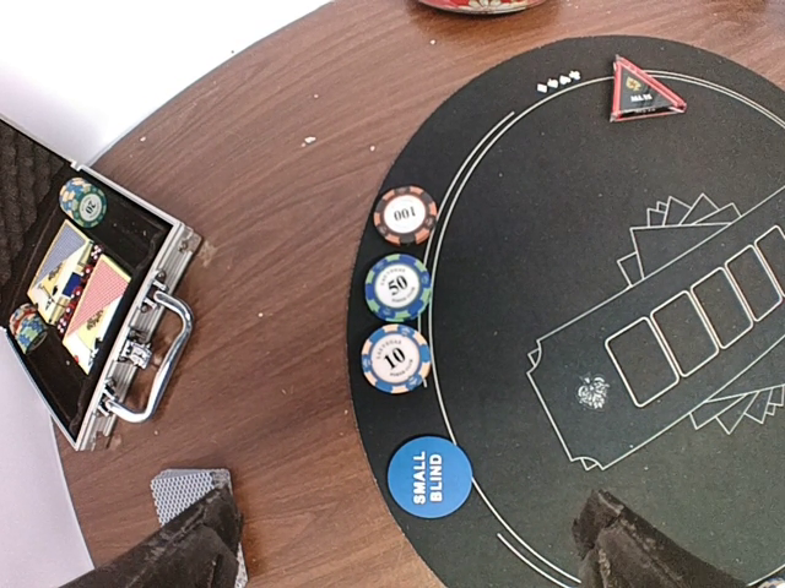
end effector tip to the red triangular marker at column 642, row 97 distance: 31.8 cm
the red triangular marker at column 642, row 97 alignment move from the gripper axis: right by 17.7 cm / up by 12.8 cm
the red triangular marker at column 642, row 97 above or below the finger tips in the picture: above
